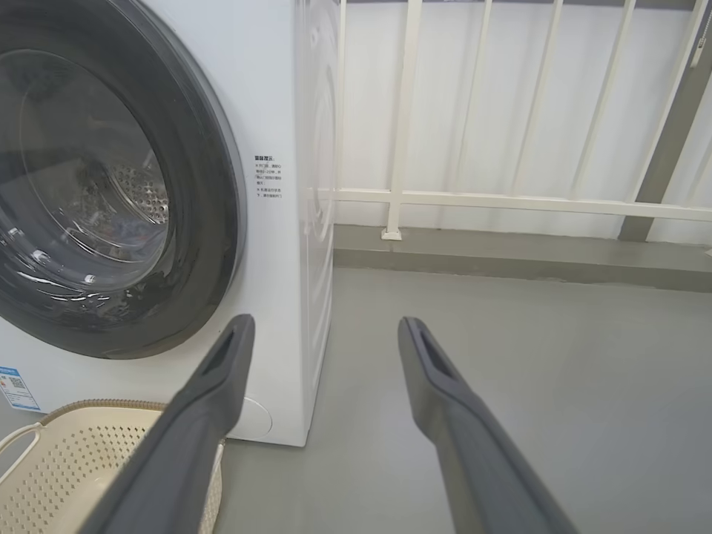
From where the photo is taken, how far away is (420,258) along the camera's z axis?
3.841ft

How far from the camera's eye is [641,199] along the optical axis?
3.889 ft

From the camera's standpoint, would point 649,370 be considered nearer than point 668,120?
Yes

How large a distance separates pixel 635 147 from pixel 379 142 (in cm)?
75.1

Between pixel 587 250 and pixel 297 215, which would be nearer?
pixel 297 215

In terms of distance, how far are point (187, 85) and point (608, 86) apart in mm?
1158

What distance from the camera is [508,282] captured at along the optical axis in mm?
1185

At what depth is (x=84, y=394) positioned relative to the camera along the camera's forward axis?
54.8cm

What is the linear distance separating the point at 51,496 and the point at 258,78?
1.998 feet

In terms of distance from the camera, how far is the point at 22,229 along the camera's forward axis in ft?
1.47

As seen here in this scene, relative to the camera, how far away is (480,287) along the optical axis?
1145 mm

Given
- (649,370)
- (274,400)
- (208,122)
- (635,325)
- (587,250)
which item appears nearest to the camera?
(208,122)

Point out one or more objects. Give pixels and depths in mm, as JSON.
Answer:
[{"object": "white railing", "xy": [545, 197], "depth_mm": 1201}]

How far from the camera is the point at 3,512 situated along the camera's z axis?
37.8 centimetres

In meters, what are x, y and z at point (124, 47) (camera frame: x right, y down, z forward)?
(-0.211, -0.202, 0.309)

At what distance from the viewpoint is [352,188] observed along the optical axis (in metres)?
1.15

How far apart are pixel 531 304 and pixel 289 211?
34.79 inches

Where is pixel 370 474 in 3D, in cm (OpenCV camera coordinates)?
(2.2, 32.0, 56.6)
